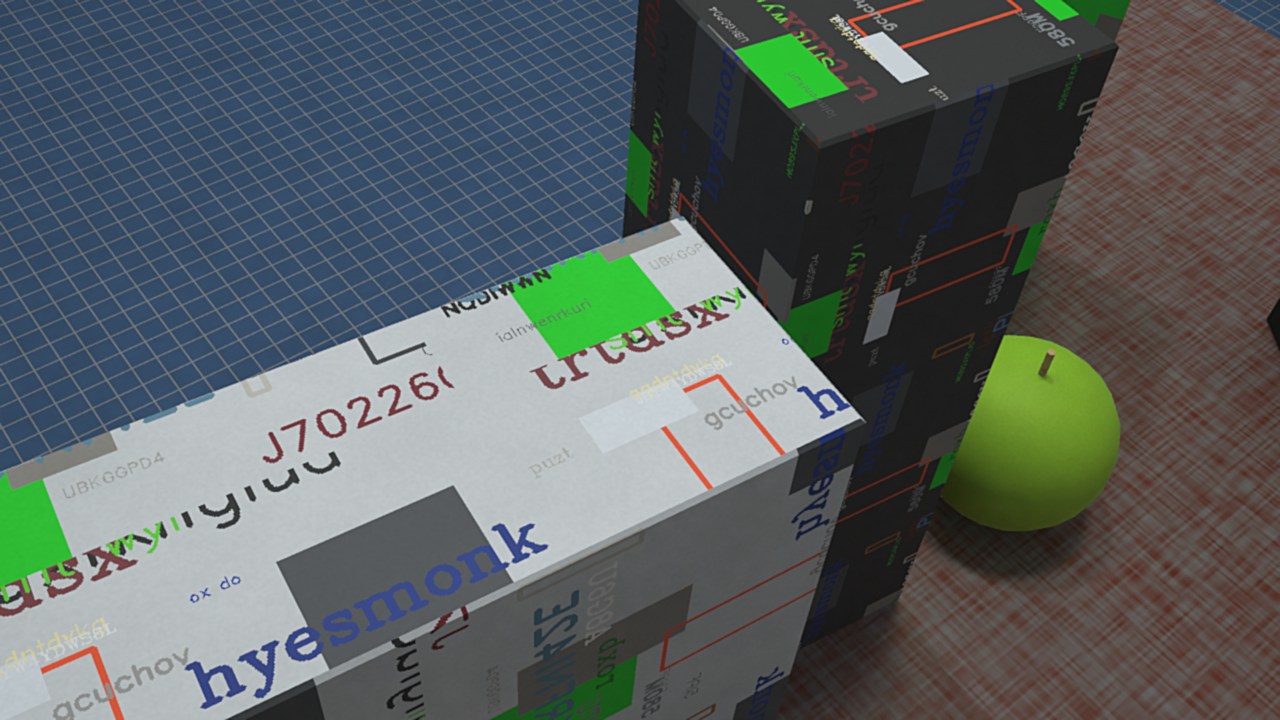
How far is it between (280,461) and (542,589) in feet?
0.143

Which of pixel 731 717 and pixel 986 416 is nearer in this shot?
pixel 731 717

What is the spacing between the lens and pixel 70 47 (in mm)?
1649

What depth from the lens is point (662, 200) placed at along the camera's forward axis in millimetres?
301

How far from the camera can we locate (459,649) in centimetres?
18.5

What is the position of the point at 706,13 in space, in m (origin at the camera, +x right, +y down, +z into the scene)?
(0.013, -0.069, 0.260)

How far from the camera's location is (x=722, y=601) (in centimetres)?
22.4

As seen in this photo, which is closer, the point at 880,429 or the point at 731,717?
the point at 731,717

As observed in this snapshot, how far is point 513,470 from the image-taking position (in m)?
0.195

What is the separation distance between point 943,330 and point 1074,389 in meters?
0.119

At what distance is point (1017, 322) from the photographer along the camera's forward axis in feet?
1.665

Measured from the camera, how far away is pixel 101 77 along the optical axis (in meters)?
1.614

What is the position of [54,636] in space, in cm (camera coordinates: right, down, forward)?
(-7.7, 3.6, 17.3)

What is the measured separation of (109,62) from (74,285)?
39.0 cm

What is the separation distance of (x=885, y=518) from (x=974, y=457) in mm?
54

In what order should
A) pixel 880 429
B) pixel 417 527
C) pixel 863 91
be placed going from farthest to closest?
pixel 880 429
pixel 863 91
pixel 417 527

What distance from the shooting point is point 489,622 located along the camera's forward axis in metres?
0.185
